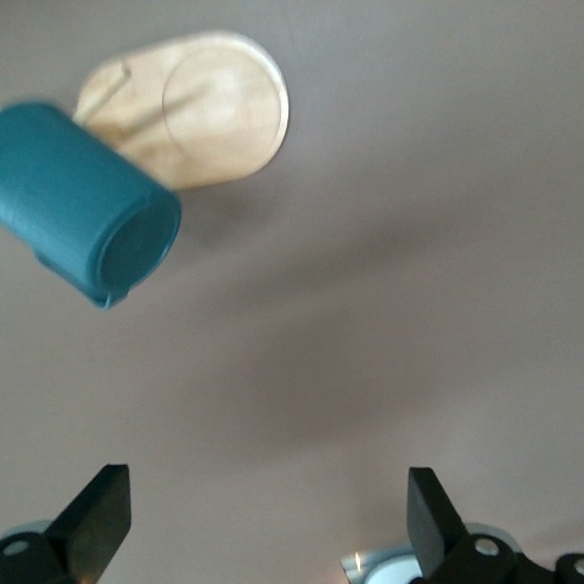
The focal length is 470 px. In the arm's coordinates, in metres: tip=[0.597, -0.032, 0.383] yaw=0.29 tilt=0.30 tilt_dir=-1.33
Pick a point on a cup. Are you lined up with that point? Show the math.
Cup: pixel (69, 201)
Going straight down, the gripper lands at: (295, 220)
Gap right in the image ≈ -0.110 m
Gap up in the image ≈ 0.075 m
Image right, in the arm's axes = (cos(yaw), sin(yaw)) = (cos(0.29), sin(0.29)) = (0.958, 0.286)
Image up, in the arm's axes = (-sin(yaw), cos(yaw)) = (-0.286, 0.958)
Move = gap right * image right + gap up * image up = -0.110 * (0.958, 0.286) + 0.075 * (-0.286, 0.958) = (-0.127, 0.040) m
Goal = tip + move = (0.597, -0.032) + (-0.127, 0.040) = (0.470, 0.008) m
Length of the move = sqrt((-0.127)^2 + 0.040^2) = 0.133 m
Lined up (within 0.02 m)? 0.133 >= 0.02, so no
